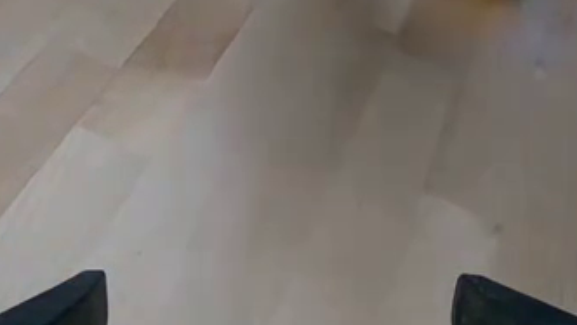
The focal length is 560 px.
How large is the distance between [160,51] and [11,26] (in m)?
0.090

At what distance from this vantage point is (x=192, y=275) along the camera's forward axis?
0.862ft

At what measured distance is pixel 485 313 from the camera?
96mm

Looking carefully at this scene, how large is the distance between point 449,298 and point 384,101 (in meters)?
0.127

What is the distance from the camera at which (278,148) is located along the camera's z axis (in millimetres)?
318

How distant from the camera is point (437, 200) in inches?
12.67

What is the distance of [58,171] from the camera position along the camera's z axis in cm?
27.8

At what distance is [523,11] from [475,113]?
11.9cm

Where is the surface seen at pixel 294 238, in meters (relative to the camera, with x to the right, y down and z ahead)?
(0.002, 0.039, 0.287)

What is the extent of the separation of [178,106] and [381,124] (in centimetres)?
12.0

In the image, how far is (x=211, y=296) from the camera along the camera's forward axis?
259 millimetres

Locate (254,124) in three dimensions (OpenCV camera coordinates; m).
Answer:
(-0.020, -0.021, 0.324)

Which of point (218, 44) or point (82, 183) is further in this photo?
point (218, 44)

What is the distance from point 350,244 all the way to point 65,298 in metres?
0.217

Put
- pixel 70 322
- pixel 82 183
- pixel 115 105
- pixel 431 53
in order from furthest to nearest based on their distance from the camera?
pixel 431 53 > pixel 115 105 > pixel 82 183 > pixel 70 322

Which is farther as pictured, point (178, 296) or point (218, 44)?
point (218, 44)

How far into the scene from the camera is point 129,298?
24.9 centimetres

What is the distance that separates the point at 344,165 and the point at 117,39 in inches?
6.16

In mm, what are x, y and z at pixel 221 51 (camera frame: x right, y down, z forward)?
(-42, -68, 352)

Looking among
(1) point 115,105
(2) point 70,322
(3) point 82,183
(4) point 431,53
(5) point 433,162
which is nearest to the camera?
(2) point 70,322

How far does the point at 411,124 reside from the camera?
13.81 inches

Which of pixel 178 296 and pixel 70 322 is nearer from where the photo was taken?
pixel 70 322

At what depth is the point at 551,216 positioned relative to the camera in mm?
334
